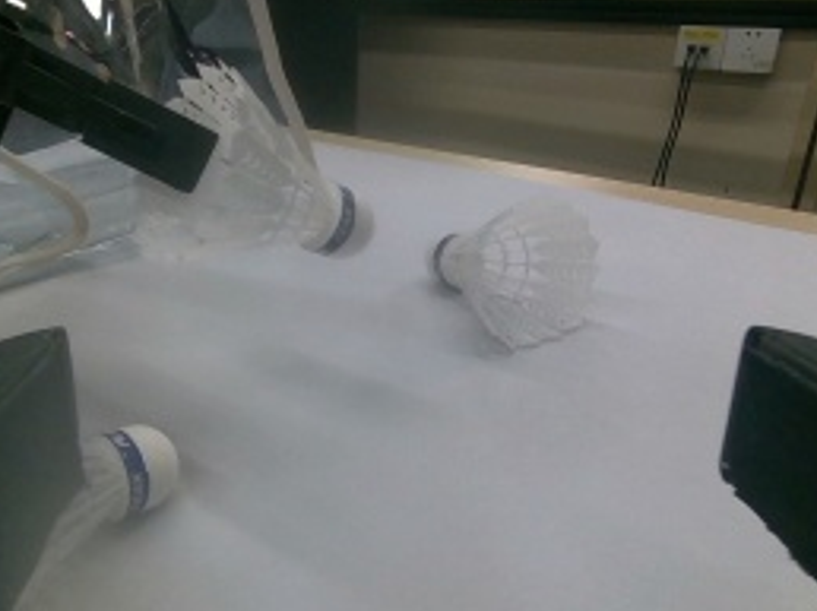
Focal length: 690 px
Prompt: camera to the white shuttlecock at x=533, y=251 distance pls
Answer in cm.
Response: 30.1 cm

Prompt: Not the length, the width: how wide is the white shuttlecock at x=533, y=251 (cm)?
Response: 6.3 cm

